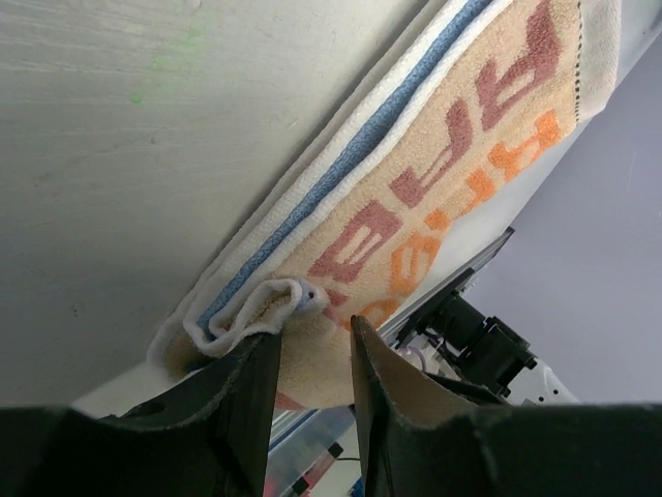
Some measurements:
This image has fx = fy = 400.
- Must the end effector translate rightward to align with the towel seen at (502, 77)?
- yes
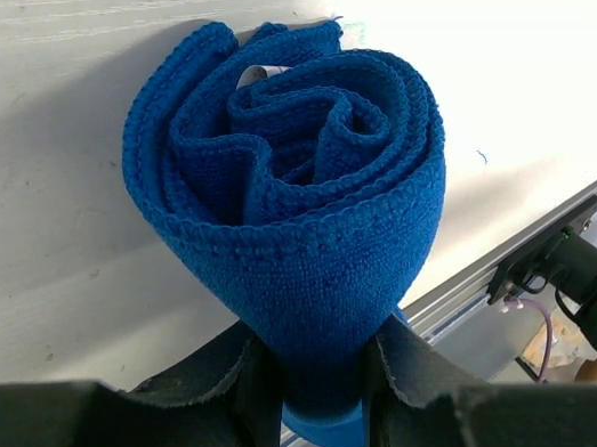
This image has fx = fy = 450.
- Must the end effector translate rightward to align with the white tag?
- no
